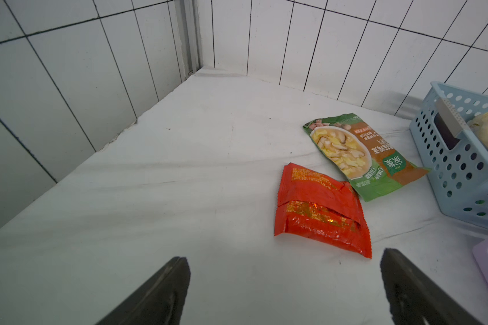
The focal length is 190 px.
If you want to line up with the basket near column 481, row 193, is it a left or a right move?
right
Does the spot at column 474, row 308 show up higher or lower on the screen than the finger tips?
lower
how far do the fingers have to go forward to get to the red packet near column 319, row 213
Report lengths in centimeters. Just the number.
7.7
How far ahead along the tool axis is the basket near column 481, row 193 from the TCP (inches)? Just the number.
3.9
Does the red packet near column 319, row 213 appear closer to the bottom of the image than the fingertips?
no
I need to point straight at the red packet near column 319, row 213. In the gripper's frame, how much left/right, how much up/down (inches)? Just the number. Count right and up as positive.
1.8, -1.7
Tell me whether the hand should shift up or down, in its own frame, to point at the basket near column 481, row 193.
down
